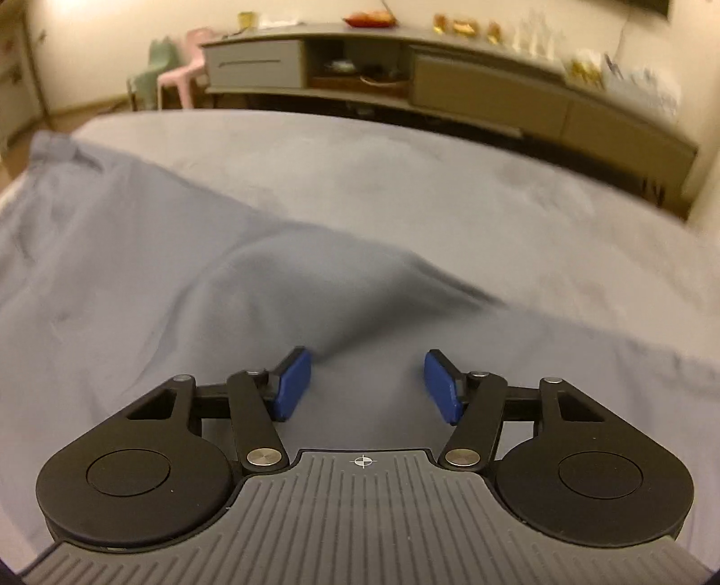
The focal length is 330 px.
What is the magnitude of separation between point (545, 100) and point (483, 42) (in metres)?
0.377

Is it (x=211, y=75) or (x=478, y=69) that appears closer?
(x=478, y=69)

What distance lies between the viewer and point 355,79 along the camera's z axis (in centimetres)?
113.9

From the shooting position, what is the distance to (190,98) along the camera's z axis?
4.941 feet

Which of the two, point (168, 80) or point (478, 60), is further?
point (168, 80)

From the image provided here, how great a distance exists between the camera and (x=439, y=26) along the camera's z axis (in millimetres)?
1036

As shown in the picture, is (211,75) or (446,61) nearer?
(446,61)

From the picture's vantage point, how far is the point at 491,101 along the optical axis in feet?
3.127

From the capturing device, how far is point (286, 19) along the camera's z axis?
46.49 inches

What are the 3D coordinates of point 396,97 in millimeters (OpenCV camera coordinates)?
(103, -780, 1115)

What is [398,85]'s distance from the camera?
1.102 meters

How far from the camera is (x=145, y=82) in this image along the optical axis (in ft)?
4.716

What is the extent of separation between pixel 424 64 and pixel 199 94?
147.3 centimetres

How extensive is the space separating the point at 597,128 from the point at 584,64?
355mm

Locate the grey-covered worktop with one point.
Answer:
(404, 170)

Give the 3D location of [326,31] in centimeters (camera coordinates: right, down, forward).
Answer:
(-17.7, -108.2, 101.0)

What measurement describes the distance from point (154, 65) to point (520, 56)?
2.173 m

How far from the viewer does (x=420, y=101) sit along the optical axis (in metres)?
1.050
